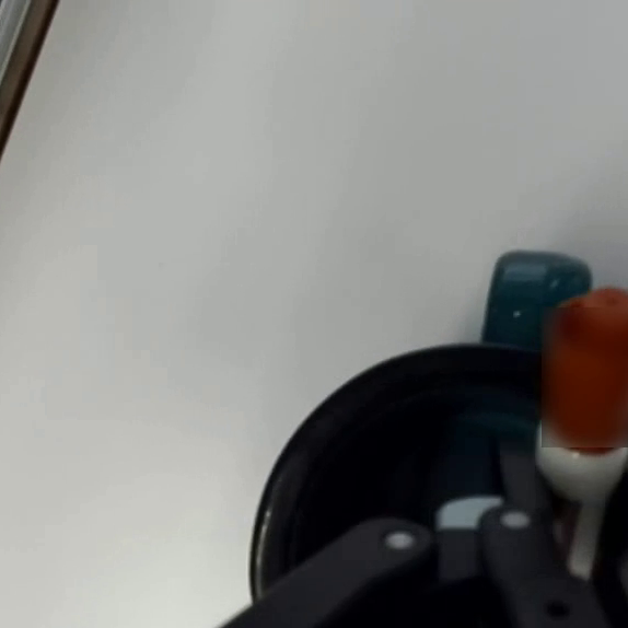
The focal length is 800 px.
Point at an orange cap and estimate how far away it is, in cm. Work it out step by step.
Location: (609, 337)
Opposite edges: (589, 452), (616, 289)
Span in the image = sqrt((616 - 589)**2 + (452 - 289)**2) = 165 px
Real span ~ 3.1 cm
Distance from the camera = focal length * real span / span in the image = 800 * 3.1 / 165 = 15.0 cm
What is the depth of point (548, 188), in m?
0.279
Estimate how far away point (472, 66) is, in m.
0.282
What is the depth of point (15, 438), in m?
0.287
